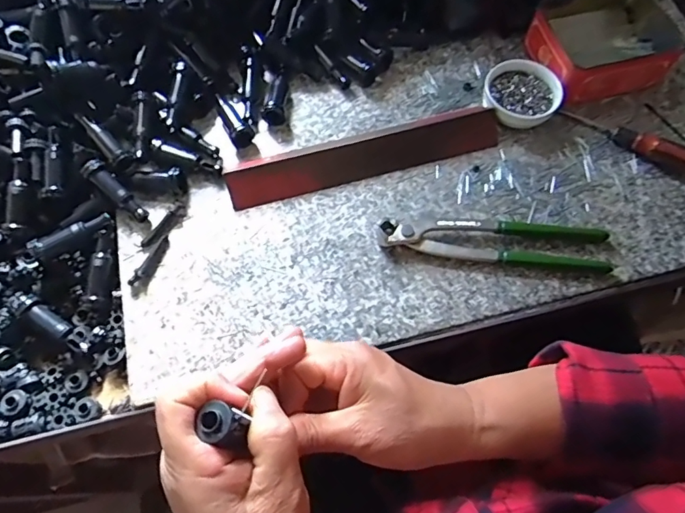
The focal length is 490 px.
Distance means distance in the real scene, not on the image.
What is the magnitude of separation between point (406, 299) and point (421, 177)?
123 mm

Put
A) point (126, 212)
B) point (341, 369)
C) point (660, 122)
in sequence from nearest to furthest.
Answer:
point (341, 369), point (126, 212), point (660, 122)

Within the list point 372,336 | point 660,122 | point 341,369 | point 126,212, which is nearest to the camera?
point 341,369

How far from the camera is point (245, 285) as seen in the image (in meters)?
0.42

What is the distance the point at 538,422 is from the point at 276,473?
6.30 inches

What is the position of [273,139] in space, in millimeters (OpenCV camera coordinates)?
(-69, -116, 487)

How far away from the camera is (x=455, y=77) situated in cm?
52.0

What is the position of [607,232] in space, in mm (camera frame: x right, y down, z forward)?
(237, -22, 437)

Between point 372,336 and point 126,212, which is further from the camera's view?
point 126,212

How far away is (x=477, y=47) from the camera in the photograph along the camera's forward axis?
538 millimetres

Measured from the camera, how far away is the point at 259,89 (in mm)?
499

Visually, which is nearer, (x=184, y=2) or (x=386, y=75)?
(x=184, y=2)

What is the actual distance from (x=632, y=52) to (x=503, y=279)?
0.29 metres

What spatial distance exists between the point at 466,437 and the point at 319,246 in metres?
0.21

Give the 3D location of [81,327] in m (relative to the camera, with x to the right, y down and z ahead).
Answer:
(-0.224, 0.061, 0.420)

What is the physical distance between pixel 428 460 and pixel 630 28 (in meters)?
0.53

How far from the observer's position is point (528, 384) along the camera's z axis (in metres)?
0.31

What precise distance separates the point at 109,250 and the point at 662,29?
587mm

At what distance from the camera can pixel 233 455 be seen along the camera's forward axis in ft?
0.75

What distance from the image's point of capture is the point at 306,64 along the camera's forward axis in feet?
1.66

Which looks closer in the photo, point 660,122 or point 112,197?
point 112,197

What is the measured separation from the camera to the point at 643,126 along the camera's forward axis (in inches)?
19.58

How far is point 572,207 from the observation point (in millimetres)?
454
